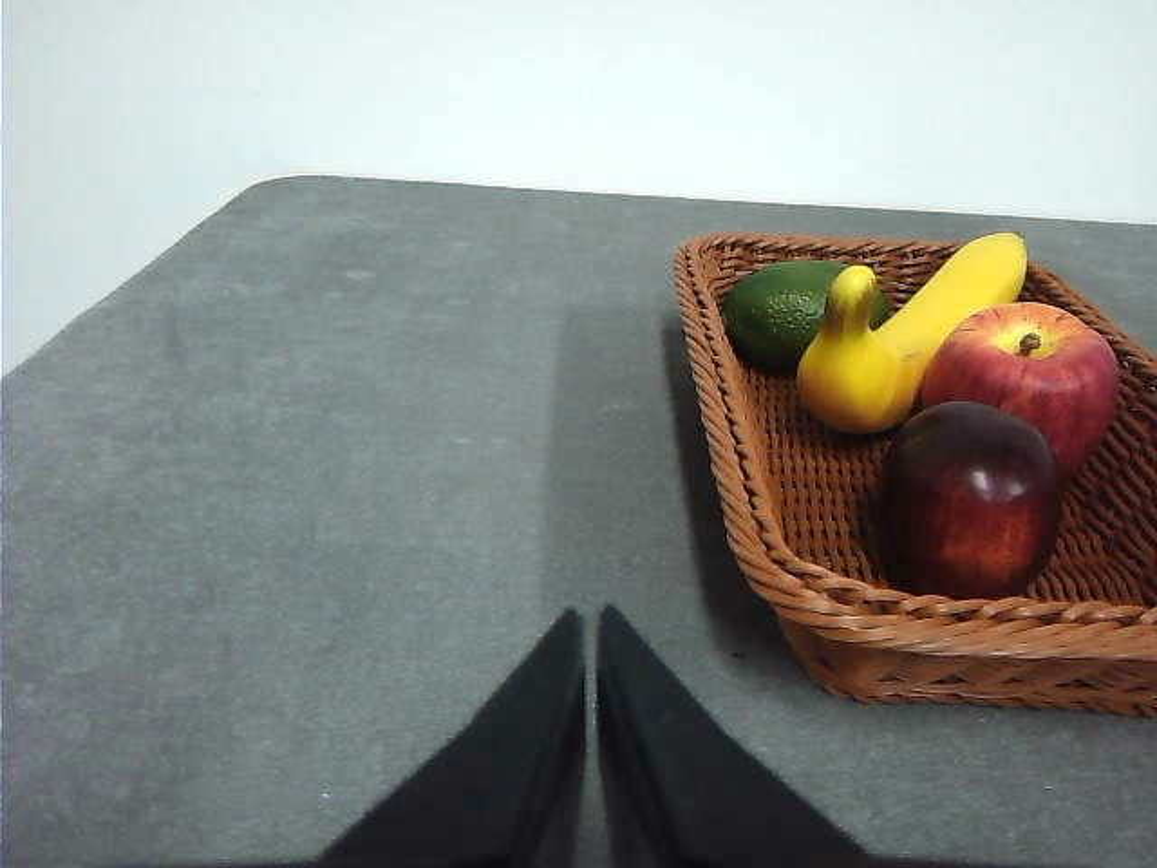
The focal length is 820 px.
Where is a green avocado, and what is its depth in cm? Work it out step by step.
Location: (781, 308)
Edges: (746, 362), (796, 261)
Span in pixels = √((796 - 746)² + (362 - 261)²) = 113 px
Physical span ≈ 5.6 cm
Distance from the camera = focal length · physical span / span in pixels = 820 · 5.6 / 113 = 40.6 cm
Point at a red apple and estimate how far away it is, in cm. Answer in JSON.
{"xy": [1029, 371], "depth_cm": 30.8}
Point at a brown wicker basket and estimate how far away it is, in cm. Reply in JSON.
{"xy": [850, 624], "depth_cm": 21.4}
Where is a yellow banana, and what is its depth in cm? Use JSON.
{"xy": [904, 333], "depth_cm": 35.9}
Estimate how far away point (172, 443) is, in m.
0.357
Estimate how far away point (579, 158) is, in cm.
68.9
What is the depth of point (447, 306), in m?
0.495
